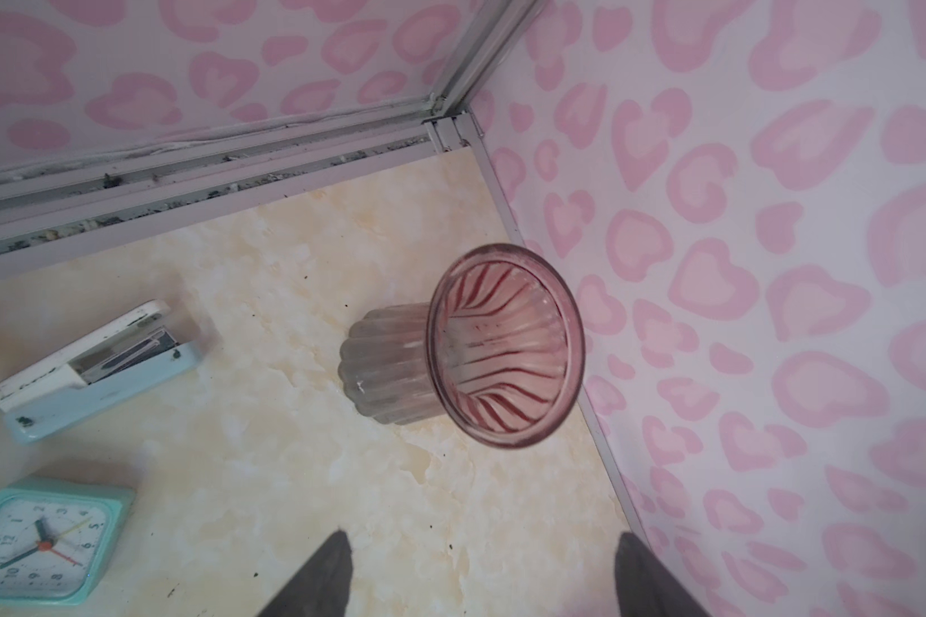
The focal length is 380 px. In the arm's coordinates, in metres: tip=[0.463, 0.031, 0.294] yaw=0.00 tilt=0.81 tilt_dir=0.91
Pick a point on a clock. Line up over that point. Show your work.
Clock: pixel (40, 542)
Spot straight below the gripper: (299, 443)
Error right in the picture ≈ -0.144 m
Error up in the picture ≈ -0.043 m
Picture right, in the arm's axes = (cos(yaw), sin(yaw)) = (cos(0.00), sin(0.00)) = (1.000, 0.000)
Picture up, in the arm's axes = (-sin(yaw), cos(yaw)) = (0.000, 1.000)
Move = error right · picture right + error up · picture up = -0.144 · (1.000, 0.000) + (-0.043) · (0.000, 1.000) = (-0.144, -0.043) m
Target = tip + move = (0.463, 0.031) + (-0.144, -0.043) = (0.319, -0.012) m
Length of the move = √((-0.144)² + (-0.043)²) = 0.150 m
Lined up before moving (within 0.02 m)? 0.150 ≥ 0.02, so no
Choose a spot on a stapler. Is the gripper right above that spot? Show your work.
Stapler: pixel (92, 370)
Spot straight below the gripper: (299, 443)
Error right in the picture ≈ -0.130 m
Error up in the picture ≈ 0.055 m
Picture right, in the arm's axes = (cos(yaw), sin(yaw)) = (cos(0.00), sin(0.00)) = (1.000, 0.000)
Picture up, in the arm's axes = (-sin(yaw), cos(yaw)) = (0.000, 1.000)
Move = error right · picture right + error up · picture up = -0.130 · (1.000, 0.000) + 0.055 · (0.000, 1.000) = (-0.130, 0.055) m
Target = tip + move = (0.463, 0.031) + (-0.130, 0.055) = (0.333, 0.086) m
Length of the move = √((-0.130)² + 0.055²) = 0.141 m
Lined up (within 0.02 m)? 0.141 ≥ 0.02, so no
